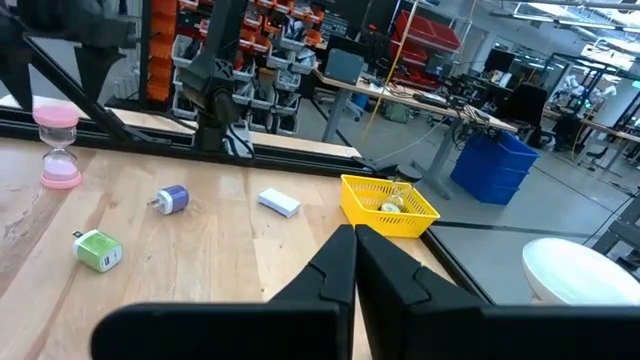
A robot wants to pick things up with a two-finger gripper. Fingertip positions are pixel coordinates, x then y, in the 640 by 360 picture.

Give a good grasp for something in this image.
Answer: [[66, 245], [133, 266]]

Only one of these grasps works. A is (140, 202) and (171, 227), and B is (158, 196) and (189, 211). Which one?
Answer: B

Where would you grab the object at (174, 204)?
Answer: [[143, 202], [195, 205]]

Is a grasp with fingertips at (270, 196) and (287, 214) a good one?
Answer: No

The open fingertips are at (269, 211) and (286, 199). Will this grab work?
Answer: Yes

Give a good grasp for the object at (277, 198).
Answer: [[281, 221], [303, 204]]

